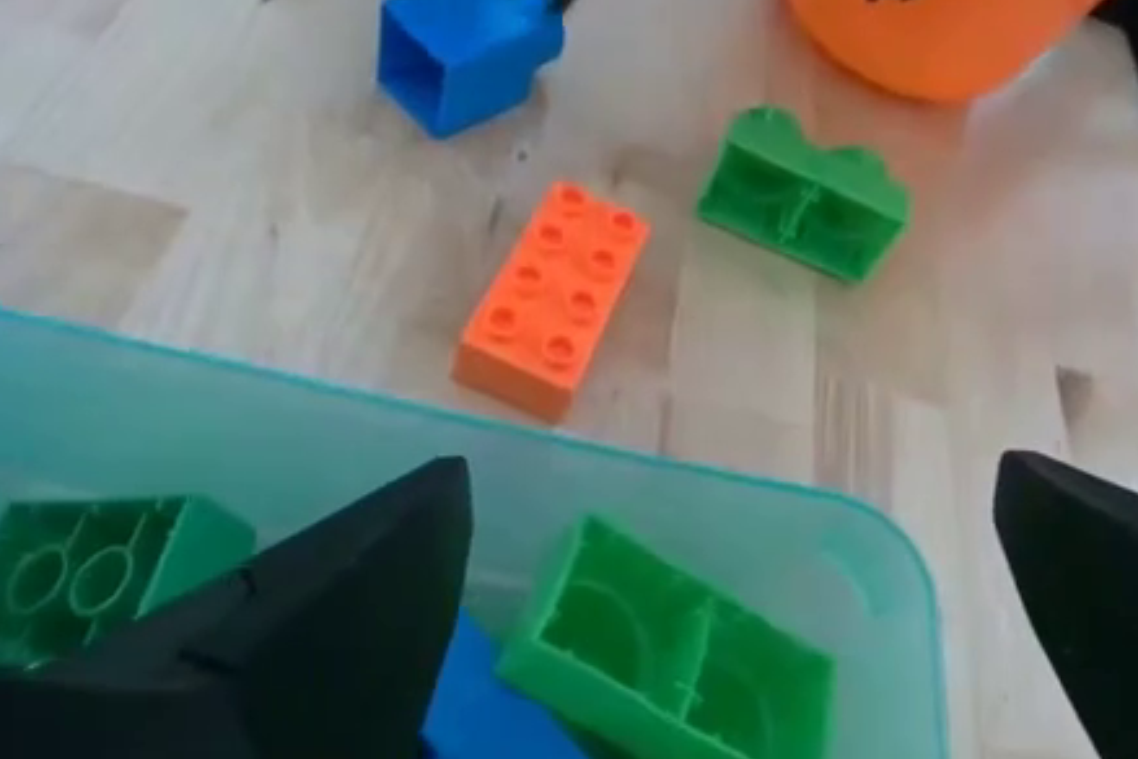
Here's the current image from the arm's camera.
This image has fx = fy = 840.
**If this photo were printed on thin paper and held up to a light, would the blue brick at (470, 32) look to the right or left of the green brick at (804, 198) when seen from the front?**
Left.

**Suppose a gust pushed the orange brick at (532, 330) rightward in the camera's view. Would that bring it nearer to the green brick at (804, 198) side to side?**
Yes.

